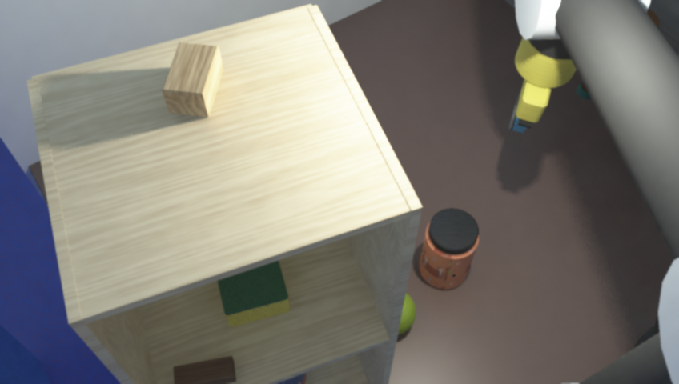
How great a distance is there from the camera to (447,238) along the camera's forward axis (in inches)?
37.30

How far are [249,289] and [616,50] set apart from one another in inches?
16.42

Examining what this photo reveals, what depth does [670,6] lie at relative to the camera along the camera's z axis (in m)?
1.06

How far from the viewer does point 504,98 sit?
1250mm

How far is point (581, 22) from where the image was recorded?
640 millimetres

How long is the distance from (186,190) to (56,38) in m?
0.64

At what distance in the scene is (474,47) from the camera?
1319 mm

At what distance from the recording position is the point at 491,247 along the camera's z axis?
1.08 m

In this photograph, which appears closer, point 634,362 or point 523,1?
point 634,362

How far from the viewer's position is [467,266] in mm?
991

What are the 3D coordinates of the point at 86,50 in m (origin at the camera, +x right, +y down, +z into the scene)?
(-0.395, -0.221, 1.064)

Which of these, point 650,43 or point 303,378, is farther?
point 303,378

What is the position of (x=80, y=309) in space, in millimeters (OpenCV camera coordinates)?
(-174, 79, 458)

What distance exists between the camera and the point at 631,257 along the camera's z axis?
1072 millimetres

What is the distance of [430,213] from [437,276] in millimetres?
141

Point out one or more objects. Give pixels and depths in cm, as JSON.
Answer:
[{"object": "block", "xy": [193, 79], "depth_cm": 53.2}]

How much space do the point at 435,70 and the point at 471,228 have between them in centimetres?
43.5
